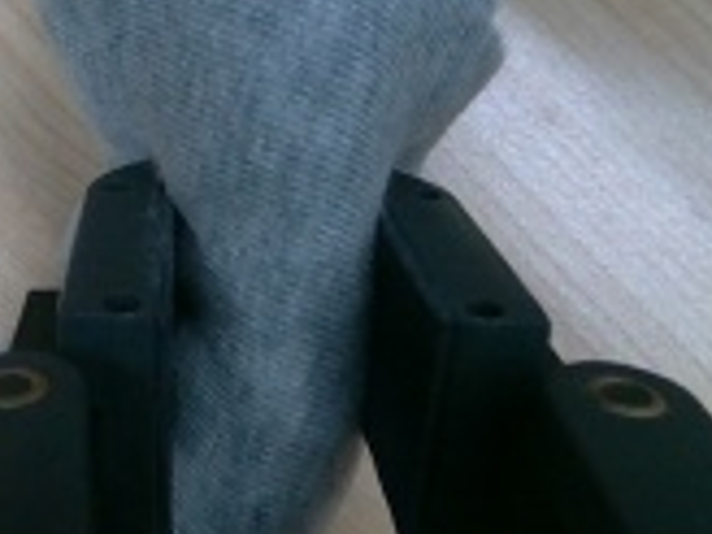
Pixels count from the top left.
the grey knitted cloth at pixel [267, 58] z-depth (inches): 3.0
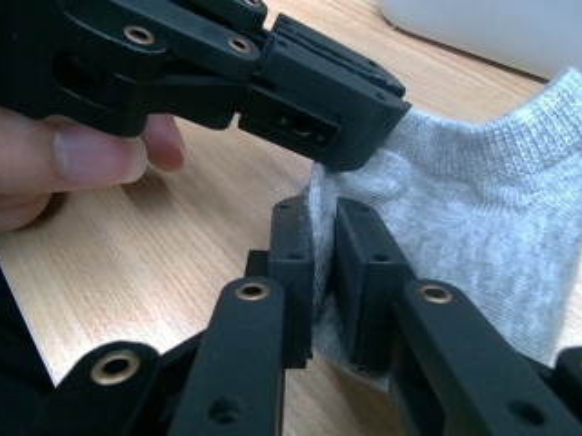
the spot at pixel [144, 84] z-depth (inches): 3.1
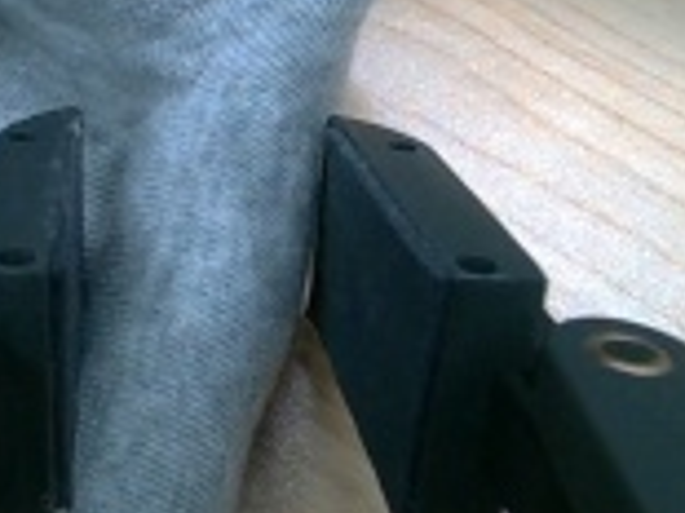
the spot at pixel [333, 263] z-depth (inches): 3.6
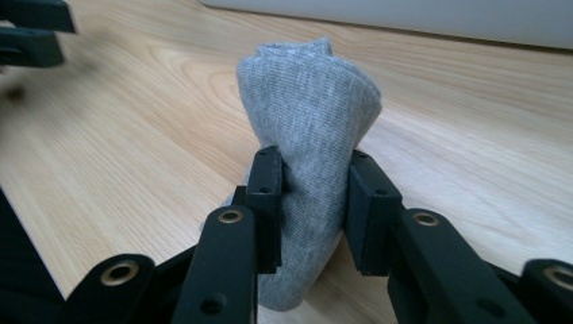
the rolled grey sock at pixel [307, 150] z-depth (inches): 3.1
